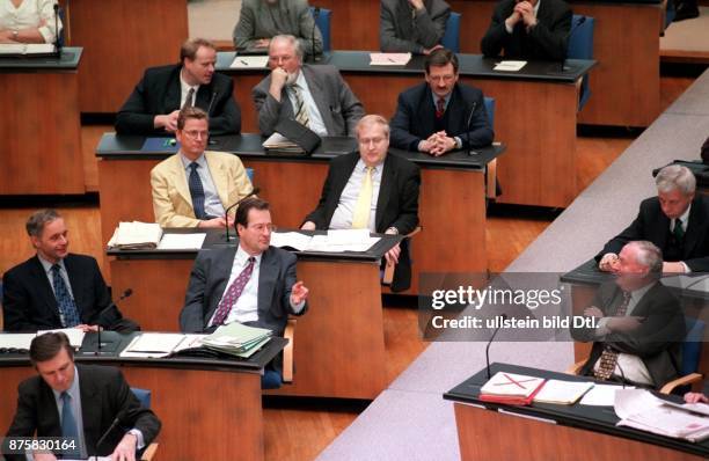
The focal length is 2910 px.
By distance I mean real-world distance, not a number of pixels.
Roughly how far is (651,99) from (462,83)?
10.7 ft

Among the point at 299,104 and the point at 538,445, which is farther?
the point at 299,104

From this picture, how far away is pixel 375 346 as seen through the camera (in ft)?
42.8

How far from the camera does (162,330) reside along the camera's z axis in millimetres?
13602

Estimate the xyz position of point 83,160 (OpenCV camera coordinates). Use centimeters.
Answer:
(-172, -45, 1848)

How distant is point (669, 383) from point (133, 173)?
4847mm

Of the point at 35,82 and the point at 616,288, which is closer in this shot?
the point at 616,288

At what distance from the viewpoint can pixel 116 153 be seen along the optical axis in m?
15.1

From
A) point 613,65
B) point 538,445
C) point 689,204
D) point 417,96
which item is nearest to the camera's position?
point 538,445

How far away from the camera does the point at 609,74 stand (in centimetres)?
1847

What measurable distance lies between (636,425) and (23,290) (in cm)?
362

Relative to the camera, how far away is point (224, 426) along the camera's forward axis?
461 inches

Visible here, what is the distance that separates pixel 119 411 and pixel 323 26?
26.7 ft

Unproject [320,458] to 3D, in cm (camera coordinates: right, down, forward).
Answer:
(-14, 95, 1206)

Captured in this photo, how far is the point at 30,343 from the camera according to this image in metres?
11.4

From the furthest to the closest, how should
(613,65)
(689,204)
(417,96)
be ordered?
(613,65) → (417,96) → (689,204)

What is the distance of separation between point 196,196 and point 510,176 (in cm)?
288

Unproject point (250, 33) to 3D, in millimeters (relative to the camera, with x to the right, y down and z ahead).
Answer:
(-648, -1235, 18156)

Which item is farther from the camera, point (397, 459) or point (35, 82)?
point (35, 82)

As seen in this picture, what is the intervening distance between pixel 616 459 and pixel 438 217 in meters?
4.74

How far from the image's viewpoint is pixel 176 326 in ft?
44.7

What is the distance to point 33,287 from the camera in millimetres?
12617

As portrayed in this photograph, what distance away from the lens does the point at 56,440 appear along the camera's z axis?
35.1 ft
